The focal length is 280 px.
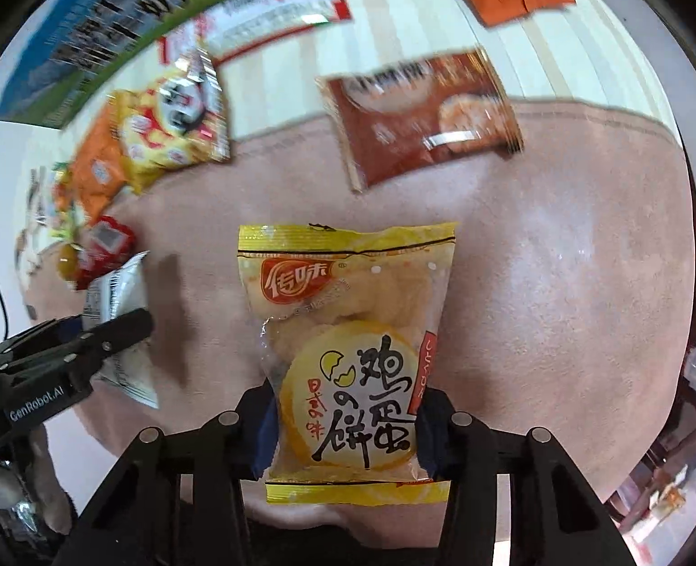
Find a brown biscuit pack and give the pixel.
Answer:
[423, 117]

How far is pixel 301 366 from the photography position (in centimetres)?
9.5

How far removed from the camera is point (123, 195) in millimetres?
169

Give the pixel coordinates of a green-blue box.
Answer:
(97, 45)

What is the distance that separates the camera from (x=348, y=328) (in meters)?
0.093

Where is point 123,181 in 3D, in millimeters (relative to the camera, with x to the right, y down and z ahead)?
(-187, -86, 161)

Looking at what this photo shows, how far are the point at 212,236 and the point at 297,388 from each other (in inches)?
4.11

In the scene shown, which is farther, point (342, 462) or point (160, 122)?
point (160, 122)

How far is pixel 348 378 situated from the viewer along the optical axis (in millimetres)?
93

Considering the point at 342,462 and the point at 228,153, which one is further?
the point at 228,153

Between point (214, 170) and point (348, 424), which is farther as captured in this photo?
point (214, 170)

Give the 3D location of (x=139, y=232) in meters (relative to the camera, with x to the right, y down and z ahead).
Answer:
(-0.158, -0.040, 0.164)

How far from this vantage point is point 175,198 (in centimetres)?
15.3

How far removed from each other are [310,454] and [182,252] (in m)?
0.140

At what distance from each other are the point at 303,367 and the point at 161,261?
139 millimetres

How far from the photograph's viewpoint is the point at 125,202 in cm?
16.7

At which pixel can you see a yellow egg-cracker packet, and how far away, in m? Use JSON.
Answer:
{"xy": [346, 348], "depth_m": 0.093}

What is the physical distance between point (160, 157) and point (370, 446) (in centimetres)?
21.8

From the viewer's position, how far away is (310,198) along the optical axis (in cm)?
13.2

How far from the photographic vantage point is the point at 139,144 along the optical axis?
0.485ft
